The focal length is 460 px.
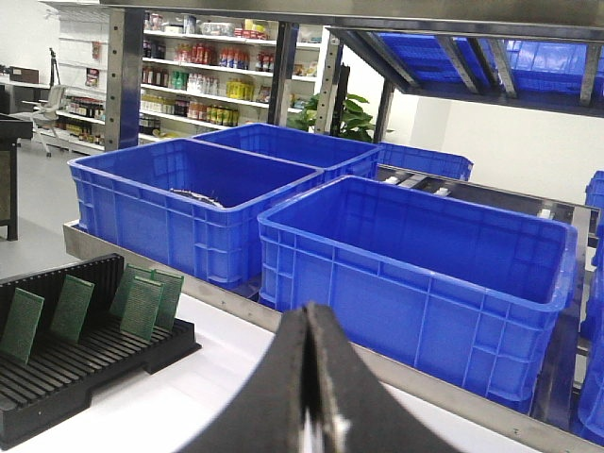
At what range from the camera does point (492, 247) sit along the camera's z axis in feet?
2.748

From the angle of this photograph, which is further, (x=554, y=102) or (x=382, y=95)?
(x=382, y=95)

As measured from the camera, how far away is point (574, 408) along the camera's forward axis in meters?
0.582

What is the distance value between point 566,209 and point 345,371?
1.480m

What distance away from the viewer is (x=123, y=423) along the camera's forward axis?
19.99 inches

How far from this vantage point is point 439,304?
0.591m

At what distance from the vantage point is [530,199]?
142.4cm

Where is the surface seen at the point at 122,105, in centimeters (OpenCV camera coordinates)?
(-39.6, -24.7, 104.6)

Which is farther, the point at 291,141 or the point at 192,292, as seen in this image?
the point at 291,141

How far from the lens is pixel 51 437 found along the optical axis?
47.4cm

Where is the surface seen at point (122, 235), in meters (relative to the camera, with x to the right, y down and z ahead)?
(-0.344, 0.038, 0.909)

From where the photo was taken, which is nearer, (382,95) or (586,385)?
(586,385)

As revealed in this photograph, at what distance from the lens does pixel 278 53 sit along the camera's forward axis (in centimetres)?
153.2

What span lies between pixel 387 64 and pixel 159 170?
123.3cm

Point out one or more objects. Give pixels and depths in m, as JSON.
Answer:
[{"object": "blue crates", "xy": [415, 274], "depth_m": 0.596}]

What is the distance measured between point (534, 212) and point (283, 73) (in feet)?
2.924

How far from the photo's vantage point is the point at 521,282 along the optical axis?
82.3cm

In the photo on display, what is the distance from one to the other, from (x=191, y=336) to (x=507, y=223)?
0.561 meters
